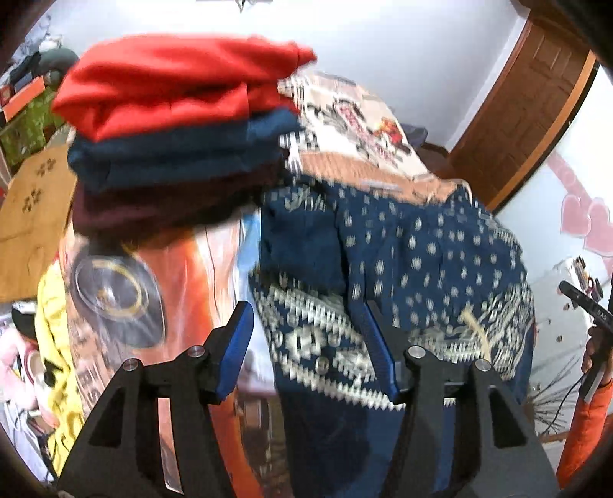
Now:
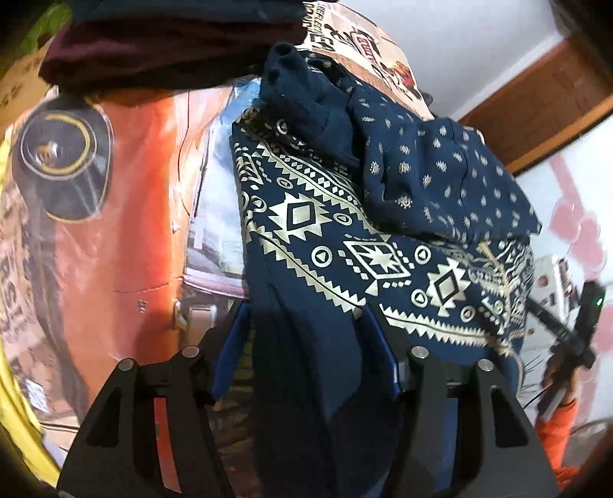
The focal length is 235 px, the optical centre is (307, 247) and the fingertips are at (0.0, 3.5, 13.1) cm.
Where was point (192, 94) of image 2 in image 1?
[209, 234]
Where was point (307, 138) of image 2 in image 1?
[304, 279]
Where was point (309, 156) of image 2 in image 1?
[308, 287]
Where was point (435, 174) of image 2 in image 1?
[411, 273]
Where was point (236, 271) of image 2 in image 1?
[270, 381]
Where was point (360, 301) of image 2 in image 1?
[350, 392]
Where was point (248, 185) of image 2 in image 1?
[269, 326]
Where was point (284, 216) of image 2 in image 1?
[295, 345]
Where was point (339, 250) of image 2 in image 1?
[333, 359]
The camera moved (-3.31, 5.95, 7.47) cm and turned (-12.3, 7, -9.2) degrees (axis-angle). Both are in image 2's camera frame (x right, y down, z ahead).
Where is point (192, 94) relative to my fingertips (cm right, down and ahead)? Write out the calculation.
Match in image 1: (209, 234)
Lens distortion: too large to triangulate
Depth: about 18.3 cm
Right of the camera: about -11.9 cm
Down from the camera: about -15.9 cm
Offset = (right, down, depth) - fingertips = (-11.9, -15.9, 18.3) - (0.0, 3.5, 13.1) = (-11.9, -19.4, 5.2) cm
Between the fingers? no
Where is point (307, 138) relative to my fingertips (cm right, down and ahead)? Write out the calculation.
Match in image 1: (304, 279)
Lens distortion: too large to triangulate
Depth: about 16.7 cm
Right of the camera: about 0.0 cm
Down from the camera: about -8.4 cm
Offset = (right, down, depth) - fingertips = (0.0, -8.4, 16.7) - (0.0, 3.5, 13.1) = (0.0, -11.9, 3.6) cm
Between the fingers? no
